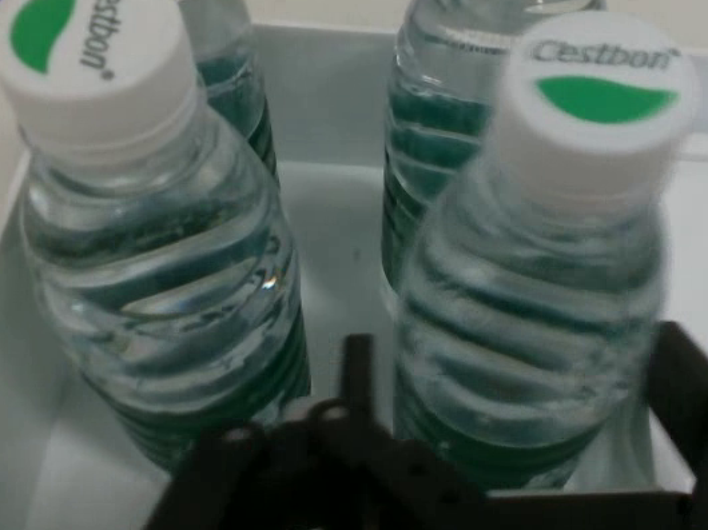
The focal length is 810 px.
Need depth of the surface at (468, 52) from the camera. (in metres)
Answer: 0.196m.
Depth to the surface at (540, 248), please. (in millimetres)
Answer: 147mm.
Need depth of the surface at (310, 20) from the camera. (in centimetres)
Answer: 42.0cm.
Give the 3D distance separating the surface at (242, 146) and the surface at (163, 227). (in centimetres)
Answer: 2.9cm.
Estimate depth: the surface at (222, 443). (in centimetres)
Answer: 13.5cm.
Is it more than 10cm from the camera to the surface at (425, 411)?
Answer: Yes.
